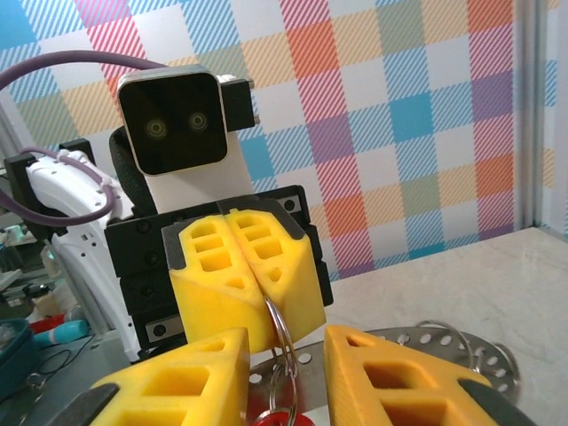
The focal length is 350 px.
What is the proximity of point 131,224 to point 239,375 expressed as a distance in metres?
0.10

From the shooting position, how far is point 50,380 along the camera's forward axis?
2.228 ft

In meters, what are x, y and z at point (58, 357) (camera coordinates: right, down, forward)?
(-0.475, 0.306, 0.740)

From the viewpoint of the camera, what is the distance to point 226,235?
0.13 metres

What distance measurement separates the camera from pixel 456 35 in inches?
26.56

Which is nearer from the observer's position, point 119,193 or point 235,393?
point 235,393

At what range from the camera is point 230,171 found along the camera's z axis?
0.568 feet

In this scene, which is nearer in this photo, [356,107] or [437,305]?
[437,305]

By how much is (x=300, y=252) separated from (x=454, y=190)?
77.5cm

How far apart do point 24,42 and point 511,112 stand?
37.80 inches

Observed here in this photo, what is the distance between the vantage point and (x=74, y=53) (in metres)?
0.20

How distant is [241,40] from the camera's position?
0.64 metres

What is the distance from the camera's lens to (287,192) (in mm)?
191

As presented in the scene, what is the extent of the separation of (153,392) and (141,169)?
11.3 cm

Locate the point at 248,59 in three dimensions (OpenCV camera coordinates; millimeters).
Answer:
(-60, -291, 656)

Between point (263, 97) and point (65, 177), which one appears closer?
point (65, 177)

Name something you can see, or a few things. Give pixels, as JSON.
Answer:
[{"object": "keyring", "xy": [284, 335]}, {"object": "perforated metal handle", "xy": [426, 342]}]

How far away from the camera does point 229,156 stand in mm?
170
